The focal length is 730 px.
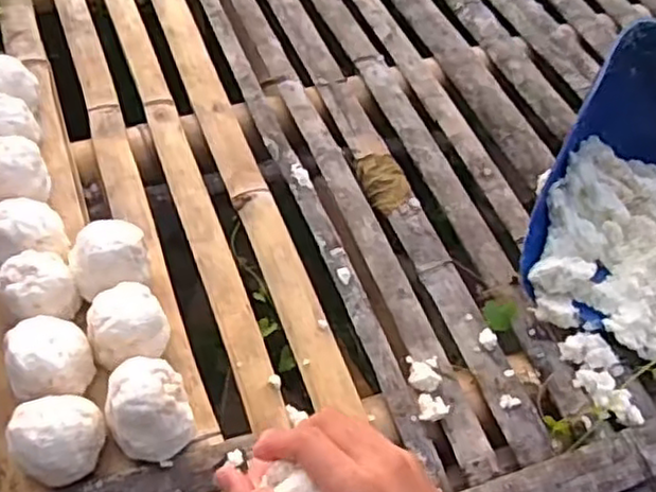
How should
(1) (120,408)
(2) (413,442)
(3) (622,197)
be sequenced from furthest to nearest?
(3) (622,197), (2) (413,442), (1) (120,408)

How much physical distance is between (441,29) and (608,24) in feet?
0.750

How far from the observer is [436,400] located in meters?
0.663

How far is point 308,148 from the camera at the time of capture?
840mm

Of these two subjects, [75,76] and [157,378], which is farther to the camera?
[75,76]

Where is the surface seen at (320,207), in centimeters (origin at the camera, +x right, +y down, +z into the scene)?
(-0.8, -4.2, 79.2)

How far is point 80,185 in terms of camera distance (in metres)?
0.817

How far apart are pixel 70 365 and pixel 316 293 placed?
0.795ft

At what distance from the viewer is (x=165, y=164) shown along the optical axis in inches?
32.56

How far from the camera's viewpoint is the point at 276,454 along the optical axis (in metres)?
0.422

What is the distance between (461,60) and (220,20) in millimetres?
330

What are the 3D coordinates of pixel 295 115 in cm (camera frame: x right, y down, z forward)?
(-4.0, -15.8, 87.9)

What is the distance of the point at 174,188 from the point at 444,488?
1.385 feet

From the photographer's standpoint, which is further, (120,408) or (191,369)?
(191,369)

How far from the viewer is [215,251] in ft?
2.473

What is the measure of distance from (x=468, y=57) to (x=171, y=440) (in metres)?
0.616

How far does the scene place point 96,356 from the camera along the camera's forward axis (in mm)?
653

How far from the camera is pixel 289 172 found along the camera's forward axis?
0.820 metres

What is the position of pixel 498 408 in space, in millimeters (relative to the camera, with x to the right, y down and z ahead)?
(154, 147, 665)

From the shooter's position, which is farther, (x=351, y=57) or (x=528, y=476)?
(x=351, y=57)

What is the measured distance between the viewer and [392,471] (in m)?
0.399

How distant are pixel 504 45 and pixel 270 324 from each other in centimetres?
50.6

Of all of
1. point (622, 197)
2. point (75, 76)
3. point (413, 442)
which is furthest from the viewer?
point (75, 76)
